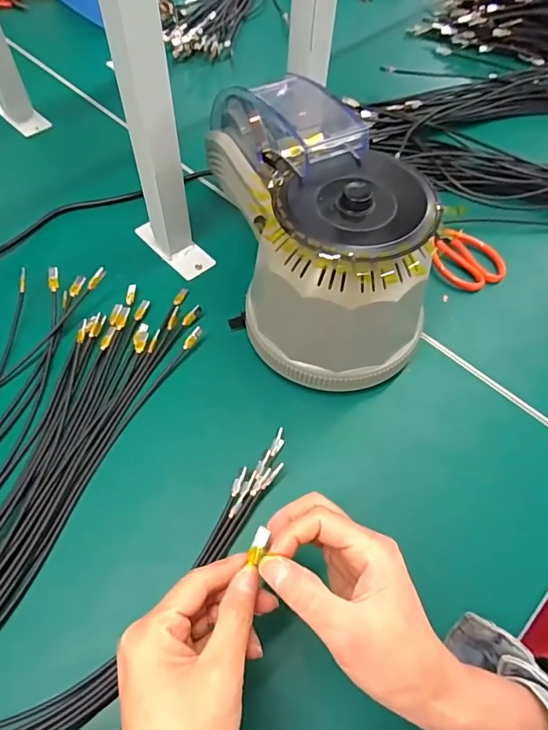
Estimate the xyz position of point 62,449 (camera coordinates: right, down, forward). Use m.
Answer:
(-0.176, 0.070, 0.376)

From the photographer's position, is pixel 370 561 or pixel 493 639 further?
pixel 493 639

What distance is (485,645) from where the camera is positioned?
0.292m

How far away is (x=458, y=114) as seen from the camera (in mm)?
636

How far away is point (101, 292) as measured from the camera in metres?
0.462

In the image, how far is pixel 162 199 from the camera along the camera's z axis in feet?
1.428

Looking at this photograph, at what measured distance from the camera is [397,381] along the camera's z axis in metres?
0.420

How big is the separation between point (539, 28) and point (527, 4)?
4.1 centimetres

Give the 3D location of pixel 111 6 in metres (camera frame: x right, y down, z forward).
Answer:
(-0.108, -0.235, 0.312)

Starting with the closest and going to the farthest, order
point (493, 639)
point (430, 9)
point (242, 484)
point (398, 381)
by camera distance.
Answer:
1. point (493, 639)
2. point (242, 484)
3. point (398, 381)
4. point (430, 9)

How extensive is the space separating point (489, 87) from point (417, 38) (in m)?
0.228

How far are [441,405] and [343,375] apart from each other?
3.56 inches

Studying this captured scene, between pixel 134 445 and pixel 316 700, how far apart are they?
233mm

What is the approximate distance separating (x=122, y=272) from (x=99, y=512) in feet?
0.804

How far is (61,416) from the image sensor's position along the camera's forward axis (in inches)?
15.41

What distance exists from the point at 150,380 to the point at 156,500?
0.347 ft

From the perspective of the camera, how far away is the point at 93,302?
0.456 m

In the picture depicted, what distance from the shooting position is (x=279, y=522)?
27.1 centimetres

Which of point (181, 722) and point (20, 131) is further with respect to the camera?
point (20, 131)

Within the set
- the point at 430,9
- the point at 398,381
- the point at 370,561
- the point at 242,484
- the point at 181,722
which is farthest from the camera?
the point at 430,9

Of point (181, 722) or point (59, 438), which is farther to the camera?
point (59, 438)

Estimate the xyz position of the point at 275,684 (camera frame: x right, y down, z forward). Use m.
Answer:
(0.001, 0.215, 0.303)

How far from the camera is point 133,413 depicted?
0.401 metres
